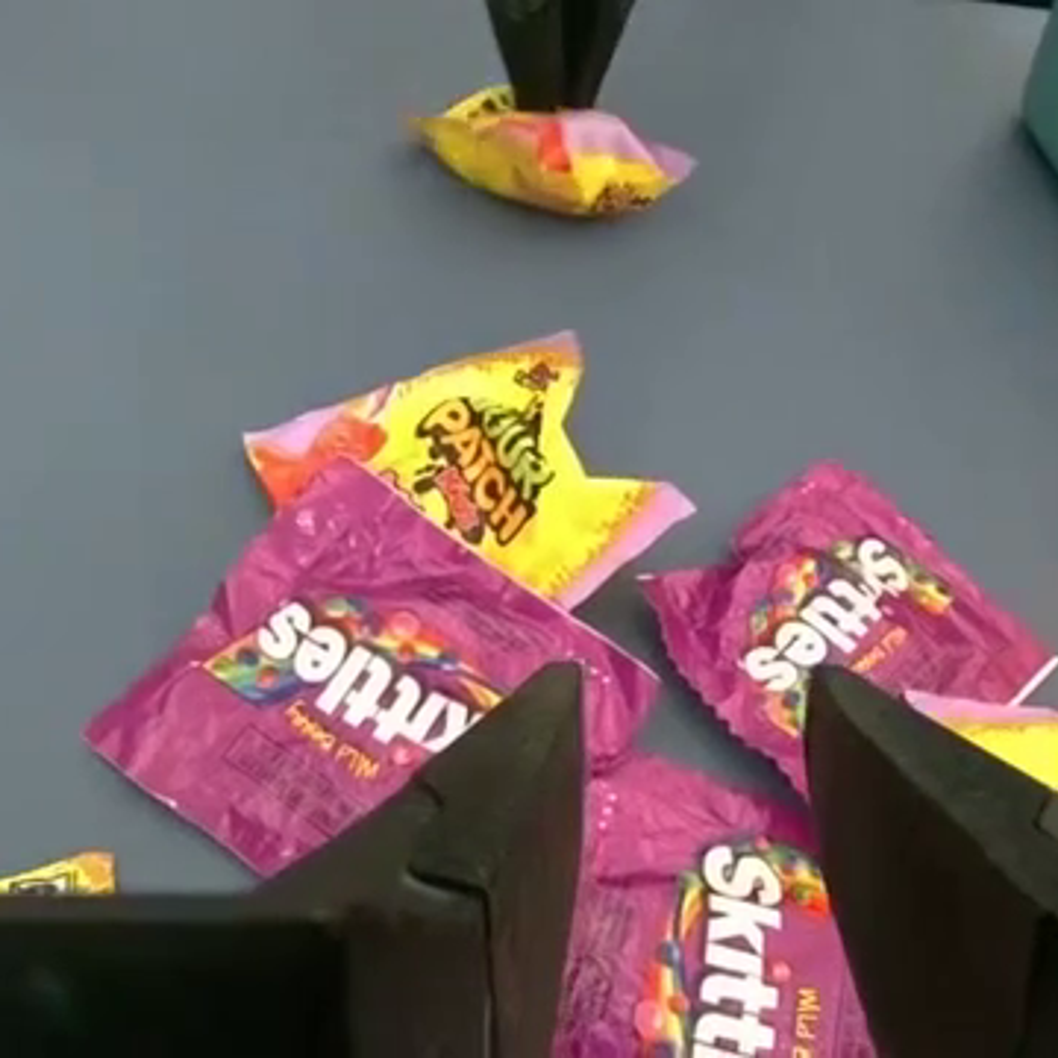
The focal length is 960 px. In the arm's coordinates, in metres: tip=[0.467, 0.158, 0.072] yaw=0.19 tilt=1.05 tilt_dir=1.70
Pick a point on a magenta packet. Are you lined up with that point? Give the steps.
Magenta packet: pixel (362, 636)
Spot straight below the gripper: (632, 909)
Offset right in the image ~ -0.052 m
Offset up in the image ~ 0.043 m
Image right, in the arm's axes = (cos(yaw), sin(yaw)) = (cos(0.19), sin(0.19)) = (0.982, 0.189)
Image up, in the arm's axes = (-sin(yaw), cos(yaw)) = (-0.189, 0.982)
Move = offset right * image right + offset up * image up = -0.052 * (0.982, 0.189) + 0.043 * (-0.189, 0.982) = (-0.059, 0.032) m
Goal = tip + move = (0.467, 0.158) + (-0.059, 0.032) = (0.408, 0.190) m
Distance to move = sqrt((-0.059)**2 + 0.032**2) = 0.067 m
Lined up (within 0.02 m)? 0.067 >= 0.02, so no
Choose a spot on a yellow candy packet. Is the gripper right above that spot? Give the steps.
Yellow candy packet: pixel (565, 160)
Spot straight below the gripper: (632, 909)
Offset right in the image ~ -0.020 m
Offset up in the image ~ 0.195 m
Image right, in the arm's axes = (cos(yaw), sin(yaw)) = (cos(0.19), sin(0.19)) = (0.982, 0.189)
Image up, in the arm's axes = (-sin(yaw), cos(yaw)) = (-0.189, 0.982)
Move = offset right * image right + offset up * image up = -0.020 * (0.982, 0.189) + 0.195 * (-0.189, 0.982) = (-0.056, 0.188) m
Goal = tip + move = (0.467, 0.158) + (-0.056, 0.188) = (0.411, 0.346) m
Distance to move = sqrt((-0.056)**2 + 0.188**2) = 0.196 m
Lined up (within 0.02 m)? 0.196 >= 0.02, so no
